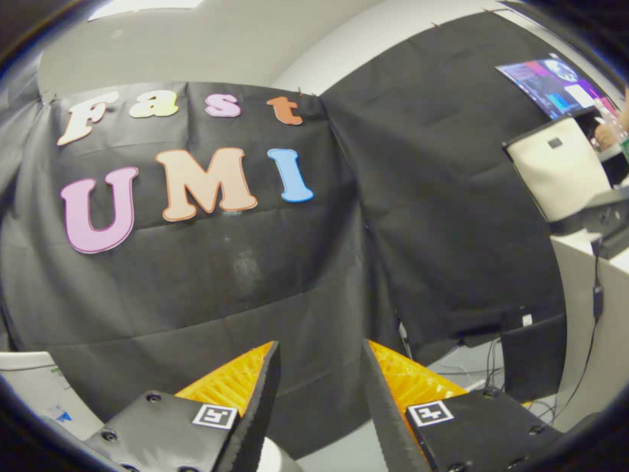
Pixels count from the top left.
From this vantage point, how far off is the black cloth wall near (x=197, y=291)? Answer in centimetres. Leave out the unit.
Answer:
69.0
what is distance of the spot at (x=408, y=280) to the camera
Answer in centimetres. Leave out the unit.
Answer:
102.5
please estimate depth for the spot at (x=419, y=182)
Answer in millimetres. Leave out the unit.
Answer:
974
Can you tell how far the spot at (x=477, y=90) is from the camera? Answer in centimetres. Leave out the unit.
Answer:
71.1
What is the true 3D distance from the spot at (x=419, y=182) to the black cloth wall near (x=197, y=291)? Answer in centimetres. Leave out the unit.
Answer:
97.1
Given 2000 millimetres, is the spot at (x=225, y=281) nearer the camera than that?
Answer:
yes
